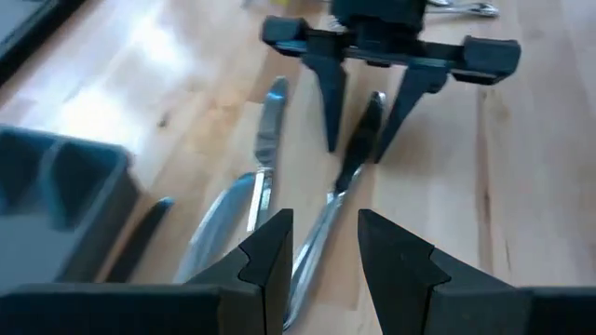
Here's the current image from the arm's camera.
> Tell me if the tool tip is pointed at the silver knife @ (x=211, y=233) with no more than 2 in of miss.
No.
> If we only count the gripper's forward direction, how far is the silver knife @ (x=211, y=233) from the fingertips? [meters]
0.10 m.
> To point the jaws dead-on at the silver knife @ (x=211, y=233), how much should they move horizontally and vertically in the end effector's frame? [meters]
0.08 m to the left, then 0.07 m down.
